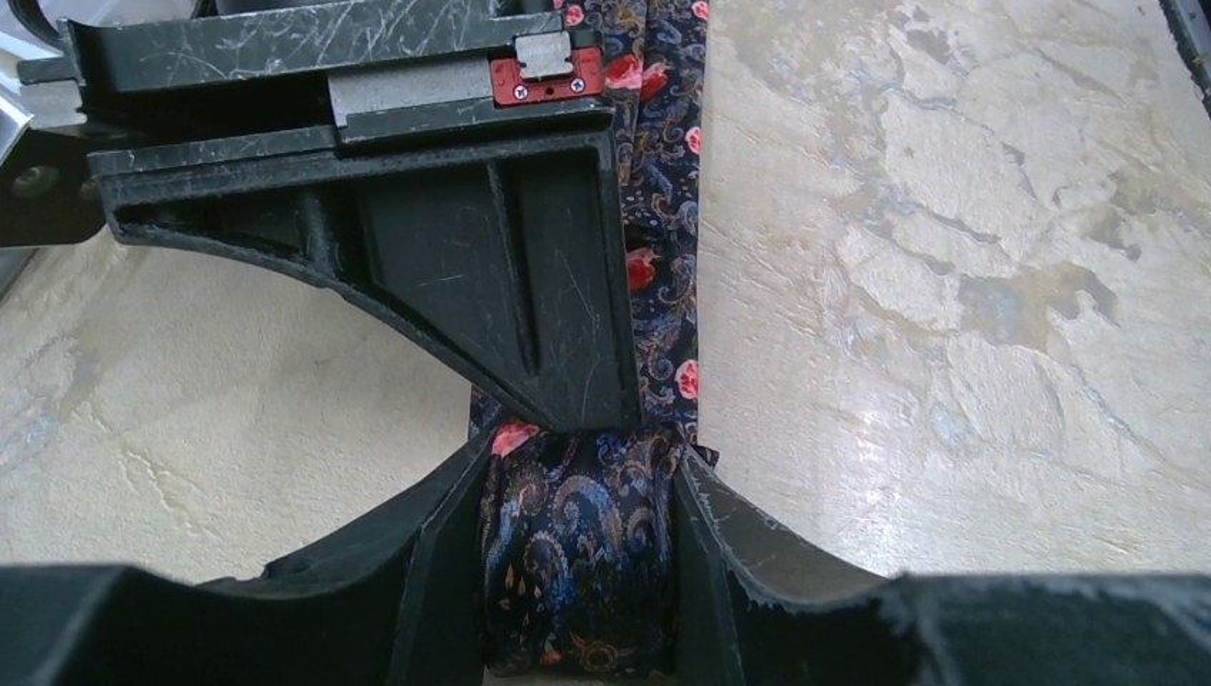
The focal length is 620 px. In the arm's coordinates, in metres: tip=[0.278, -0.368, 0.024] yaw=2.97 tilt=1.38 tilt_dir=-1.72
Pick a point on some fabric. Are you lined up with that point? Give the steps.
Fabric: pixel (577, 600)
Where the gripper would land if it went straight down: (590, 473)
Offset right in the image ≈ 0.002 m
Offset up in the image ≈ -0.037 m
Image right, in the arm's axes = (cos(yaw), sin(yaw)) = (cos(2.97), sin(2.97)) = (-0.985, 0.171)
Image up, in the arm's axes = (-sin(yaw), cos(yaw)) = (-0.171, -0.985)
Move = offset right × image right + offset up × image up = 0.002 × (-0.985, 0.171) + (-0.037) × (-0.171, -0.985) = (0.004, 0.037) m
Goal = tip + move = (0.278, -0.368) + (0.004, 0.037) = (0.282, -0.331) m
Length of the move = √(0.004² + 0.037²) = 0.037 m
Lined up (within 0.02 m)? 0.037 ≥ 0.02, so no
